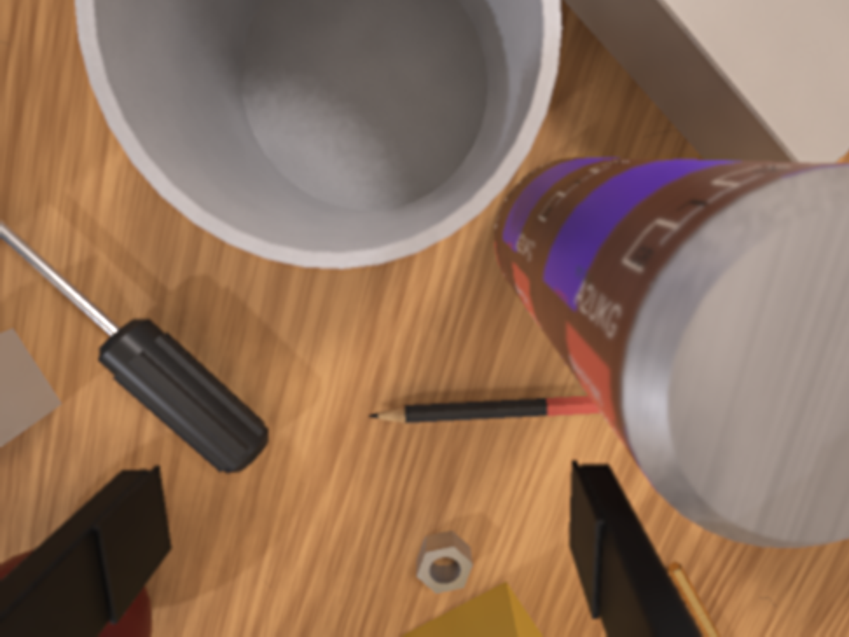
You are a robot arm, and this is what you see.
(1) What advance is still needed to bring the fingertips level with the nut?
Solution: 98 mm along the approach axis.
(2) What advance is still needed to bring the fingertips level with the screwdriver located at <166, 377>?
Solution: 74 mm along the approach axis.
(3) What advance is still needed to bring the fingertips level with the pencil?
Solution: 94 mm along the approach axis.
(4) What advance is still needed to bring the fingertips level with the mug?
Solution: 91 mm along the approach axis.
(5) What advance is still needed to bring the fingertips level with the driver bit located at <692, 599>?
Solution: 103 mm along the approach axis.
